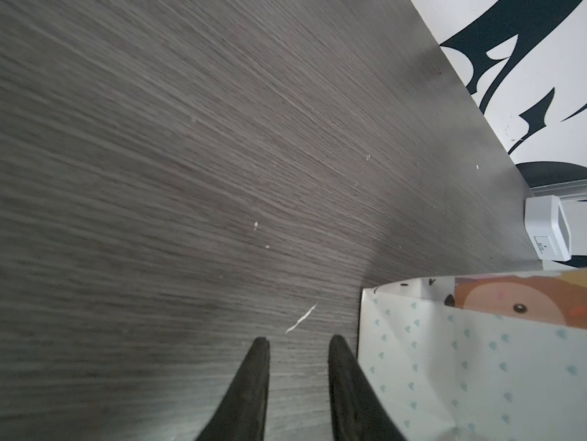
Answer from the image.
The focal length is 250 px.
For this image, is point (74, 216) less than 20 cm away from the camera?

Yes.

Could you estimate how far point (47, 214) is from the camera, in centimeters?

8.4 cm.

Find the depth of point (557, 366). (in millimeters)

100 mm.

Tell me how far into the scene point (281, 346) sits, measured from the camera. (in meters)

0.133 m.

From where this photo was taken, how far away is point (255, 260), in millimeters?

128 mm.

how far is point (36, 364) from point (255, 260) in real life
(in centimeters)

8.1 cm.

